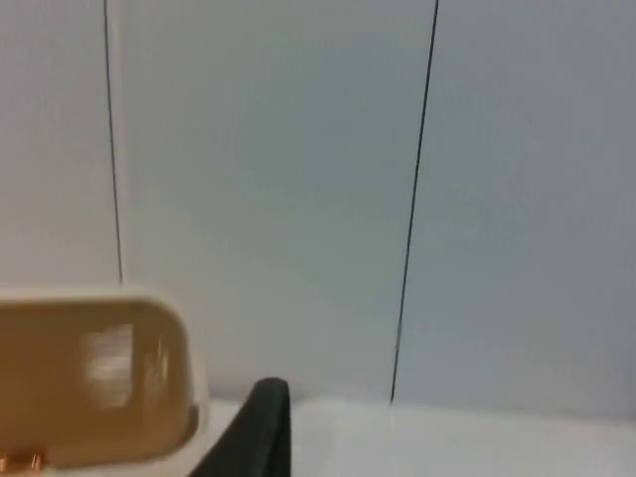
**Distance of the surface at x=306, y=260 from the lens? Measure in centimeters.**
83.9

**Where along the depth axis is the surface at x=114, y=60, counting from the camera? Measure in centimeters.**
75.2

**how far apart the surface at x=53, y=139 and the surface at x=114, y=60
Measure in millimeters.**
135

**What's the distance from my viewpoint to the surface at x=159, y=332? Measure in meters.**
0.629

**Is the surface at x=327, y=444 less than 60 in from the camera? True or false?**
True

